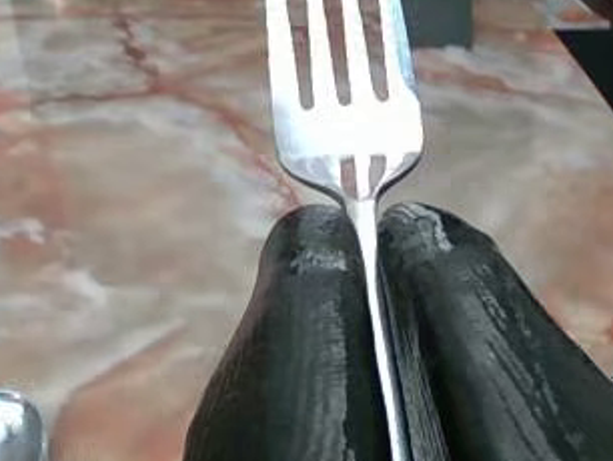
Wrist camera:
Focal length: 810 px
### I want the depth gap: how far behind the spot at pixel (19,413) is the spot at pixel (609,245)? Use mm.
120

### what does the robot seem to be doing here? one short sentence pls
The gripper is picking up or holding a fork over a surface.

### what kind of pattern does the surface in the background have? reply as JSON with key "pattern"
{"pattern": "marble-like with reddish veins"}

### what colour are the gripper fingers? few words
black, with greyish scuffs

